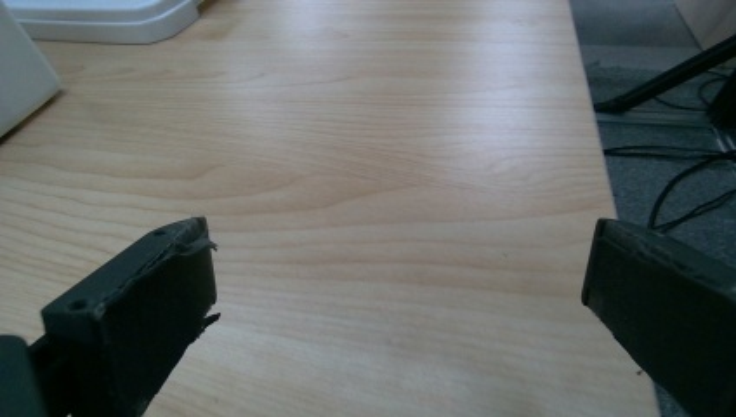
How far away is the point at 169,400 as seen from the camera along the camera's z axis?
130 mm

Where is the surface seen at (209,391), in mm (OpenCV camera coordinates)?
(-55, 64, 130)

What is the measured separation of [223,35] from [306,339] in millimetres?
293

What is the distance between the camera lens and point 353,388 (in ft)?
0.416

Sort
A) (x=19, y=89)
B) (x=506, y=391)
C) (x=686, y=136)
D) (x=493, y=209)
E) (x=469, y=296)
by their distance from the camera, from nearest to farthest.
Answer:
(x=506, y=391) < (x=469, y=296) < (x=493, y=209) < (x=19, y=89) < (x=686, y=136)

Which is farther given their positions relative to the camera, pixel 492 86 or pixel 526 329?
pixel 492 86

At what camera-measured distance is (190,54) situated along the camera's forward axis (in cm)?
30.8

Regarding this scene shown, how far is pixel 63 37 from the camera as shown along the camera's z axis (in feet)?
1.145

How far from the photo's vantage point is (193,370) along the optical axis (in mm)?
136

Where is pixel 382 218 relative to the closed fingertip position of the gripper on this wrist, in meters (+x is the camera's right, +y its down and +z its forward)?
(-0.002, -0.002, 0.062)

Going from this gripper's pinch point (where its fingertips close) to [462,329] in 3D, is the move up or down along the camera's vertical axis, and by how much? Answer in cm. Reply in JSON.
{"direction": "down", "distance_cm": 3.7}

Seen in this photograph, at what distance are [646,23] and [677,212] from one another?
104.4 centimetres

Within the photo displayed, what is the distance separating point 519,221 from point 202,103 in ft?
0.707

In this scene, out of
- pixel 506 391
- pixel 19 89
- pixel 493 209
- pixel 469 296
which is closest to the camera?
pixel 506 391

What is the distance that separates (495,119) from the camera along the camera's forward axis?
21.4cm

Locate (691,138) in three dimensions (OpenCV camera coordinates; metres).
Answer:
(0.942, -0.203, 1.087)

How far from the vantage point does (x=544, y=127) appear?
0.205 meters

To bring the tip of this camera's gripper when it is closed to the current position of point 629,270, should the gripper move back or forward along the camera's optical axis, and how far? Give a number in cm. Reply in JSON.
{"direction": "back", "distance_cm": 3.9}

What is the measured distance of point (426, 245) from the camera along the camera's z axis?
162 mm

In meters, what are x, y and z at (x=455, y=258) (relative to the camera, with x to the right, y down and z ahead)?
(0.037, 0.021, 0.156)

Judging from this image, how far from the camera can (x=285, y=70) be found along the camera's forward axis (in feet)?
0.902

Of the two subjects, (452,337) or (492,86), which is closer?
(452,337)

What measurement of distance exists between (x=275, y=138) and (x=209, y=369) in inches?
5.18

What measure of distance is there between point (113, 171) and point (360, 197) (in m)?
0.148

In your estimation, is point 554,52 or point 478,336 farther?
point 554,52

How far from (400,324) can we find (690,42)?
1861 millimetres

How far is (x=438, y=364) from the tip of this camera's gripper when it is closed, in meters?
0.052
